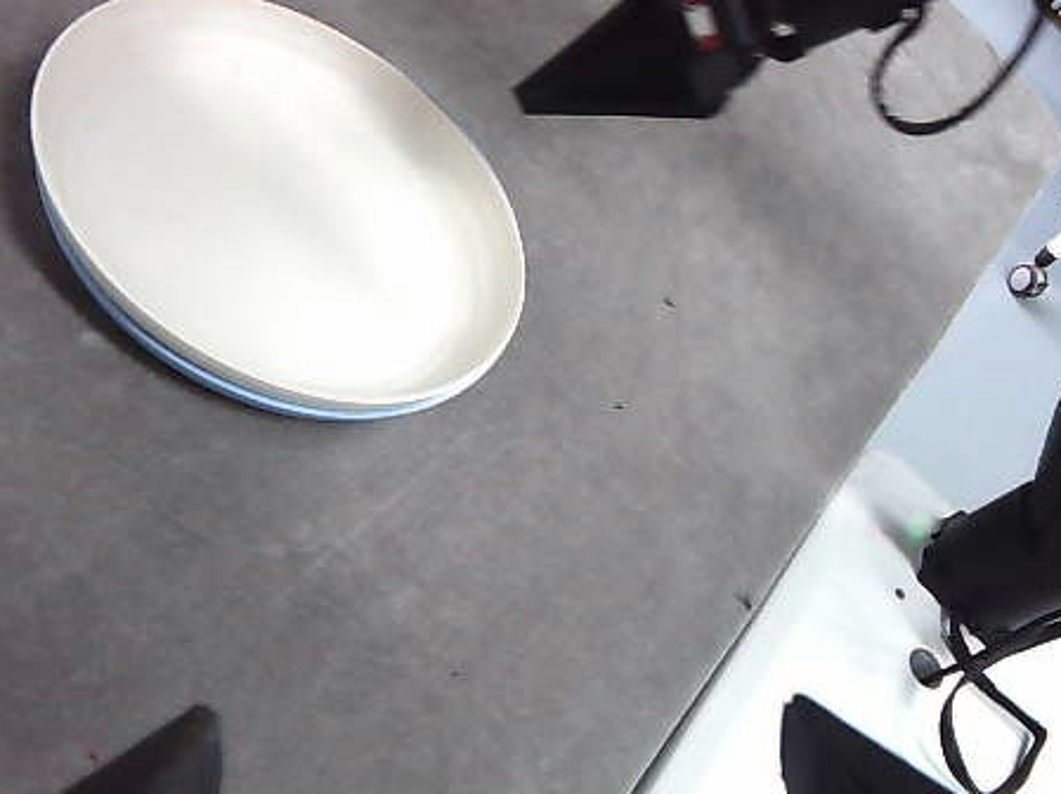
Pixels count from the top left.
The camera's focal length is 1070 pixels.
What would you say the width of the white plate is (cm)?

roughly 20.5 cm

How much distance separates the camera from the white plate (cm)?

roughly 45.4 cm

